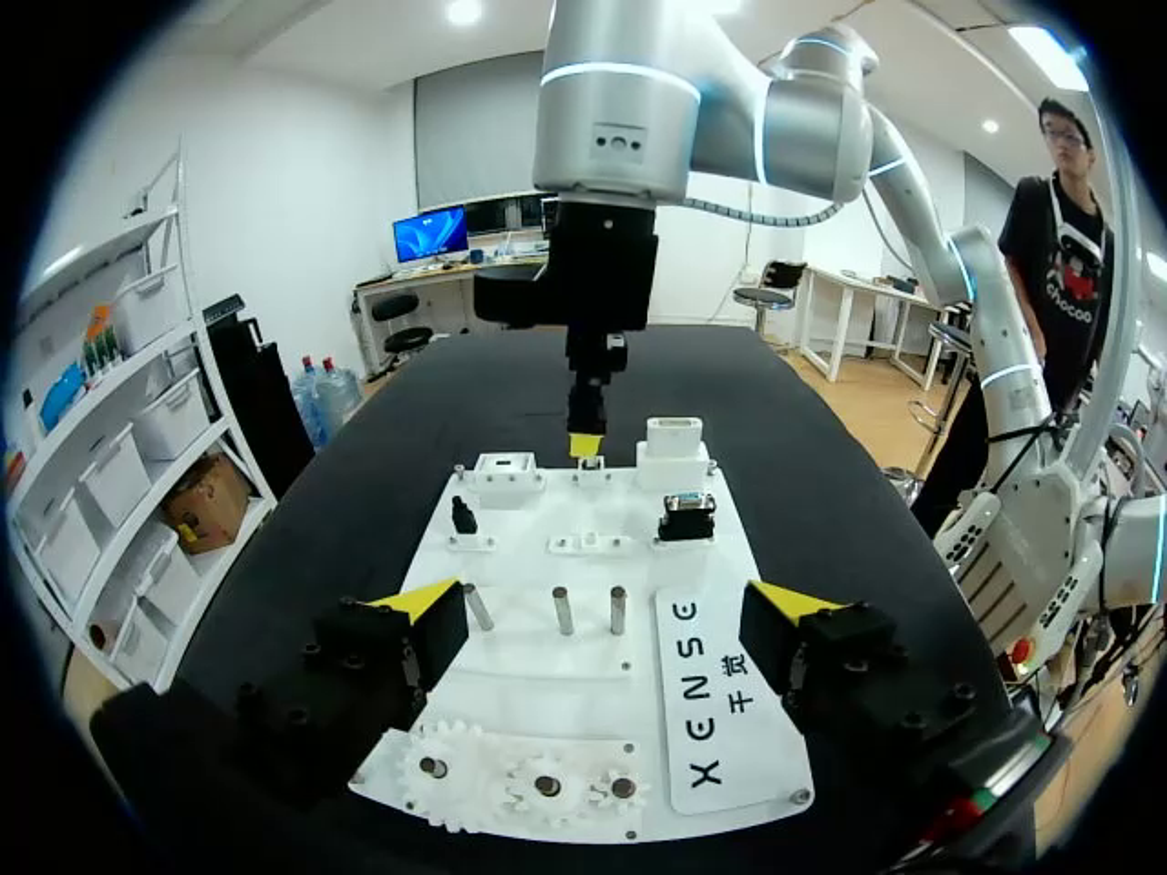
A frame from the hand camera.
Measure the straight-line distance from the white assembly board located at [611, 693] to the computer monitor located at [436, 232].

314.0 centimeters.

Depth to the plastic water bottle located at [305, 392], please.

150.5 centimeters.

